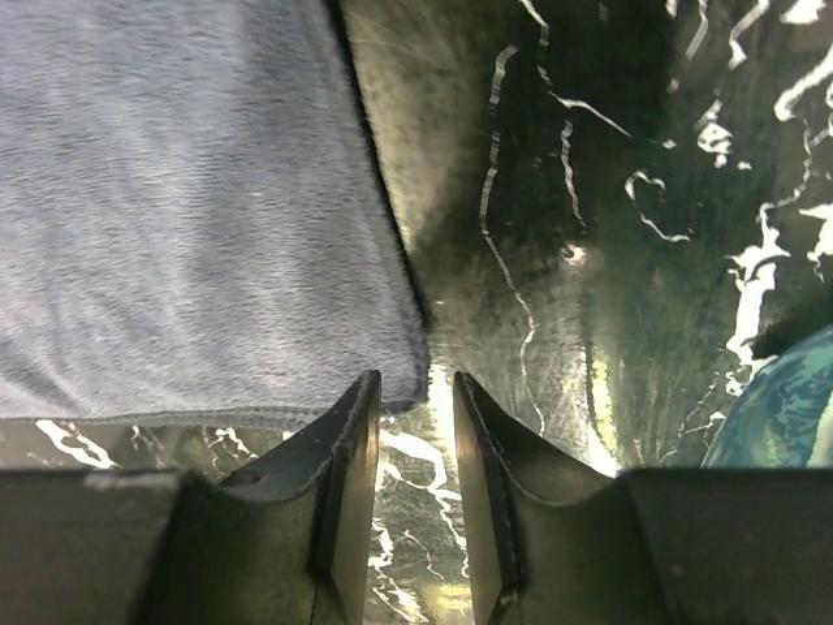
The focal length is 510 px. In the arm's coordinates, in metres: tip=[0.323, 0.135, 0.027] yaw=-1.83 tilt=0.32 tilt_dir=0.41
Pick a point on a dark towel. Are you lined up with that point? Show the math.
Dark towel: at (203, 270)
Spot straight below the gripper: (428, 343)
Offset right in the image ≈ -0.071 m
Offset up in the image ≈ 0.023 m
Image right, in the arm's axes = (cos(yaw), sin(yaw)) = (cos(-1.83), sin(-1.83)) = (-0.256, -0.967)
Image up, in the arm's axes = (-sin(yaw), cos(yaw)) = (0.967, -0.256)
Move = offset right × image right + offset up × image up = -0.071 × (-0.256, -0.967) + 0.023 × (0.967, -0.256) = (0.040, 0.063) m
New position = tip + move = (0.323, 0.135) + (0.040, 0.063) = (0.363, 0.198) m
Distance to move = √(0.040² + 0.063²) = 0.075 m
Lined up (within 0.02 m)? 0.075 ≥ 0.02, so no
